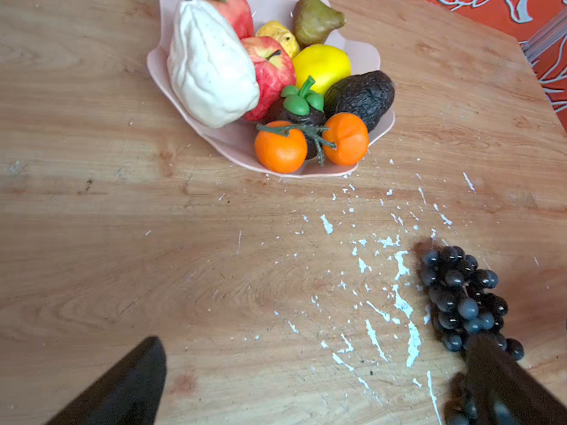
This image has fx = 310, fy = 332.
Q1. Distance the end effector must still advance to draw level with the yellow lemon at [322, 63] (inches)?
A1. Around 10.8 inches to go.

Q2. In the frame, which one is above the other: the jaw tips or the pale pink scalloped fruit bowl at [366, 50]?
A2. The pale pink scalloped fruit bowl at [366, 50] appears above the jaw tips in the frame.

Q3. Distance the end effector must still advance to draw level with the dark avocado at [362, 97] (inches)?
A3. Around 9.0 inches to go.

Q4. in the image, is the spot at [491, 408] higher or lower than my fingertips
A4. In the image, the spot at [491, 408] appears lower than the fingertips.

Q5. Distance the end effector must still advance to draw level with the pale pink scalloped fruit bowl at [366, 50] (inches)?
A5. Around 13.3 inches to go.

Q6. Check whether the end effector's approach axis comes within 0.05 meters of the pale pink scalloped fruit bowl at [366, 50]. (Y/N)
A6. N

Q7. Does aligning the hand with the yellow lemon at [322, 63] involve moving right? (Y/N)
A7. Y

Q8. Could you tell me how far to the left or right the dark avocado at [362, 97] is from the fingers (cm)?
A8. Just about 4.8 centimeters right.

